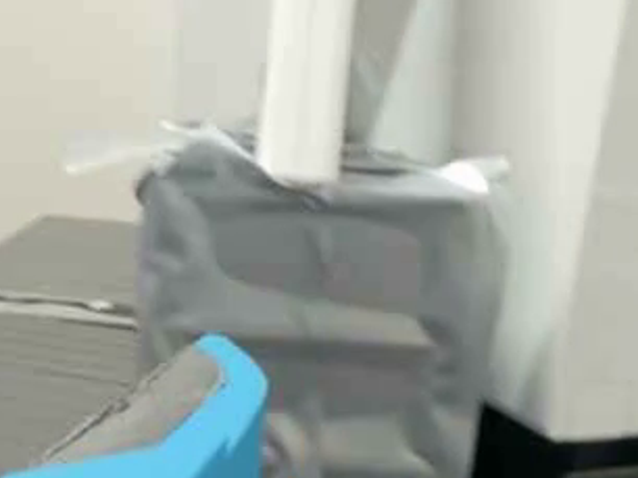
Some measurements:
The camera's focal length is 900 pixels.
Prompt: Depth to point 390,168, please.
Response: Depth: 0.263 m.

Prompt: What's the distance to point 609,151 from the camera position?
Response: About 0.259 m.

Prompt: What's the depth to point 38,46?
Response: 1.142 m from the camera.

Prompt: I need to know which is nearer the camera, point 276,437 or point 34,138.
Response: Point 276,437 is closer to the camera.

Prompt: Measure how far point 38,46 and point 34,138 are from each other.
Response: ~0.119 m

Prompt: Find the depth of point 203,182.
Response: The camera is 0.230 m from point 203,182.

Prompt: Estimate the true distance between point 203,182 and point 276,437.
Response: About 0.074 m apart.

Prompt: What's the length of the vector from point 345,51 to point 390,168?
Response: I'd say 0.042 m.

